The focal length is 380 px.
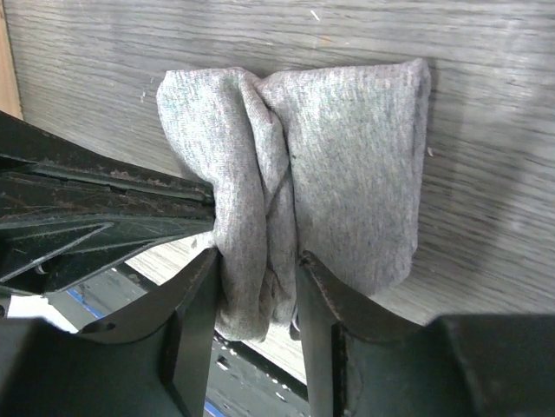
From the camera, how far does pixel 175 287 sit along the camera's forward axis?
101mm

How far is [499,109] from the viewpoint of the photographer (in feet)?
0.33

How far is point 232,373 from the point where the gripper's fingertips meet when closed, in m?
0.10

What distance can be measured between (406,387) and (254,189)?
9.1cm

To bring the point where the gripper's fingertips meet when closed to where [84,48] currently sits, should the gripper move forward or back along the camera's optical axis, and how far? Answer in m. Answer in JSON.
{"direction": "forward", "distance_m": 0.051}

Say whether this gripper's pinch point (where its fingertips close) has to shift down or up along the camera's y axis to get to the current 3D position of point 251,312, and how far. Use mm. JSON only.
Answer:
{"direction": "down", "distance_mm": 18}

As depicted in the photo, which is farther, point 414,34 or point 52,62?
point 52,62

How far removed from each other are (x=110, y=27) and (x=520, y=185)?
18.8 centimetres

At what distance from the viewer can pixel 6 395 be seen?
0.03 meters

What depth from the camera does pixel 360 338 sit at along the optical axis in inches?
2.34

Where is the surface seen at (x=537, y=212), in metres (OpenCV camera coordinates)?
(0.070, 0.001, 0.103)

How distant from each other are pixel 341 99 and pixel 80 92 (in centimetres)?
17.4

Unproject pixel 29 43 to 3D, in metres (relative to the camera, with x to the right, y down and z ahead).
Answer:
(-0.159, -0.105, 0.233)

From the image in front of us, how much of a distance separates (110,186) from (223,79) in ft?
0.17

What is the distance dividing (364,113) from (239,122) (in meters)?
0.04

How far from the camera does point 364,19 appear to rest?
113mm

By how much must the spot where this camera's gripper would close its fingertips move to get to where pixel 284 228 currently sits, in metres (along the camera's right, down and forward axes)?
(0.011, -0.013, -0.012)

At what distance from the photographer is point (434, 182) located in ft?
0.38

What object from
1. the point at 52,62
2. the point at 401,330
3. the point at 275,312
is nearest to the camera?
the point at 401,330

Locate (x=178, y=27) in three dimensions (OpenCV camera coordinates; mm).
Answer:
(-42, -76, 157)

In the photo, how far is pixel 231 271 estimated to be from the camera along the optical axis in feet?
0.43

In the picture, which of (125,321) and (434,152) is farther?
(434,152)

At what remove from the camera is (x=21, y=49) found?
0.24 meters

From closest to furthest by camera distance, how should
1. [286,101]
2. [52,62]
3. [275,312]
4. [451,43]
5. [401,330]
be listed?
[401,330] < [451,43] < [286,101] < [275,312] < [52,62]

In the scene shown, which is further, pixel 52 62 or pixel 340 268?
pixel 52 62

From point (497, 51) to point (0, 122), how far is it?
0.14 m

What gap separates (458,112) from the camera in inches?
4.20
